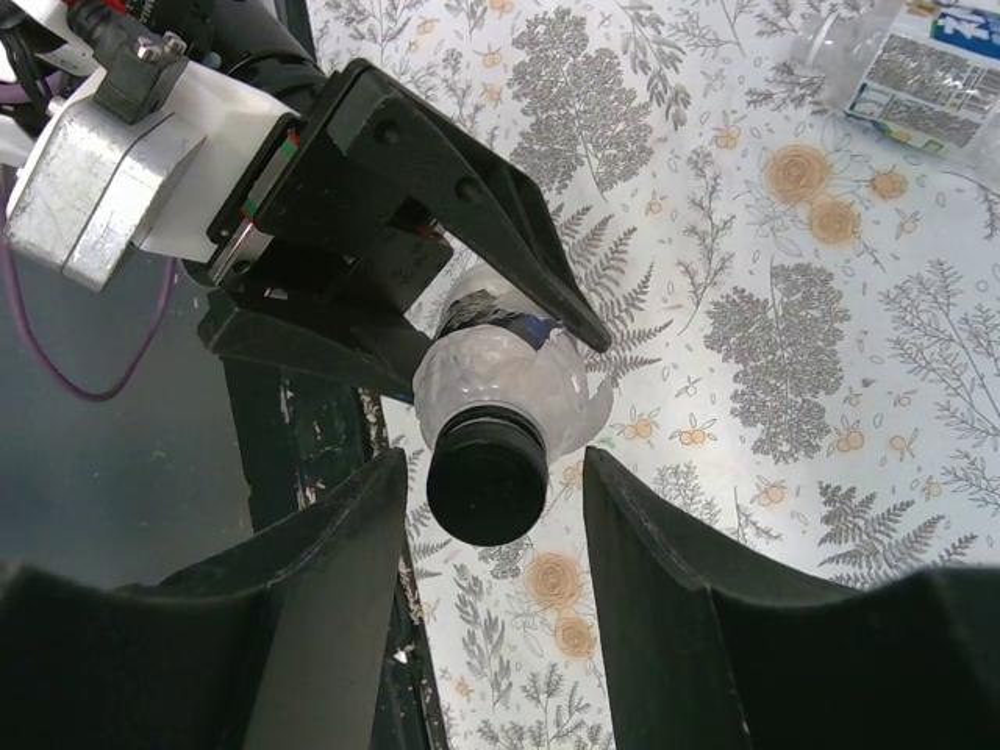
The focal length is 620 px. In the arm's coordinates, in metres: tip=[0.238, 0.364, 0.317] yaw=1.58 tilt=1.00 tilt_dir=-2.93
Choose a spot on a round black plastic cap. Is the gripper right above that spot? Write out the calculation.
Round black plastic cap: at (488, 466)
Where the gripper would land: (494, 460)
Gap right in the image ≈ -0.001 m
Gap up in the image ≈ -0.001 m
Image right, in the arm's axes = (cos(yaw), sin(yaw)) = (cos(1.58), sin(1.58)) = (-0.009, 1.000)
Image up, in the arm's axes = (-sin(yaw), cos(yaw)) = (-1.000, -0.009)
Move = gap right × image right + gap up × image up = -0.001 × (-0.009, 1.000) + (-0.001) × (-1.000, -0.009) = (0.001, -0.001) m
Target = tip + move = (0.238, 0.364) + (0.001, -0.001) = (0.239, 0.363) m
Length of the move = √(0.001² + (-0.001)²) = 0.001 m
Lined up (within 0.02 m)? 0.001 < 0.02, so yes
